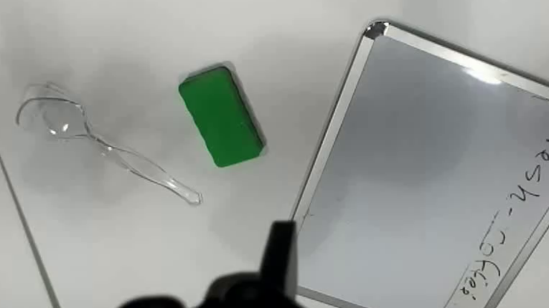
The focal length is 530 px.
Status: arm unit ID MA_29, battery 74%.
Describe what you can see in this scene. A clear plastic spoon and a green block that looks like an eraser lie on a pale surface. To their right is a framed whiteboard with some handwriting on it, partly out of view. Dark gripper parts show at the bottom edge.
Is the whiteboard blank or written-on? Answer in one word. Written-on
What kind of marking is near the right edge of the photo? Dark handwritten lettering
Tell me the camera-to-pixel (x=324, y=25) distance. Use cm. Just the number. 53.2
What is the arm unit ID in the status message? The arm unit ID is MA_29.
